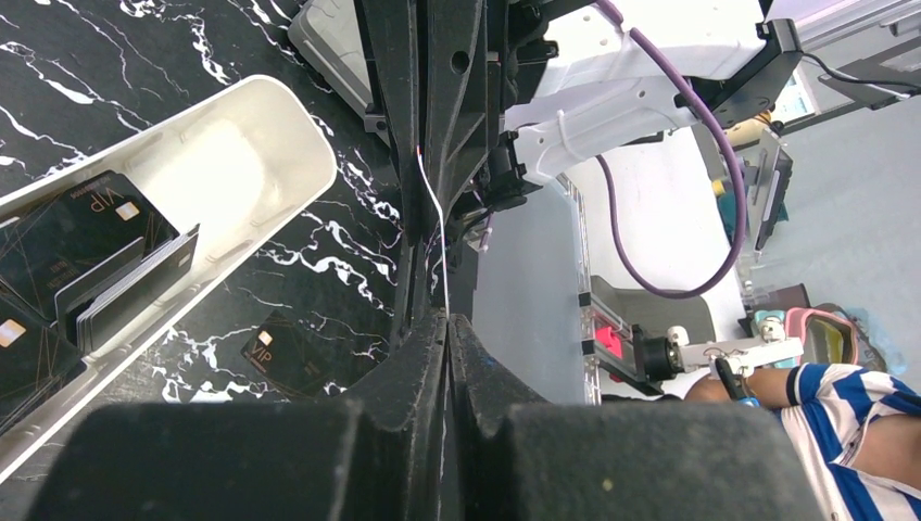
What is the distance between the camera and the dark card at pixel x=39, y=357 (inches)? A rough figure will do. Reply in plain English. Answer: Somewhere near 9 inches.
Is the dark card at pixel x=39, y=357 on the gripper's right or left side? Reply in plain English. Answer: From what I can see, left.
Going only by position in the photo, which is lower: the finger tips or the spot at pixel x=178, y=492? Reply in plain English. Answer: In the photo, the spot at pixel x=178, y=492 appears lower than the finger tips.
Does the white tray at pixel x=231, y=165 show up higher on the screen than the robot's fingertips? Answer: Yes.
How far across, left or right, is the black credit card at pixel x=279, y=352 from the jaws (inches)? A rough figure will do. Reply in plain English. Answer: From here, 6 inches left.
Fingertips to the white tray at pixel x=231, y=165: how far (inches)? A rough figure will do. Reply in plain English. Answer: 14 inches from the fingertips.
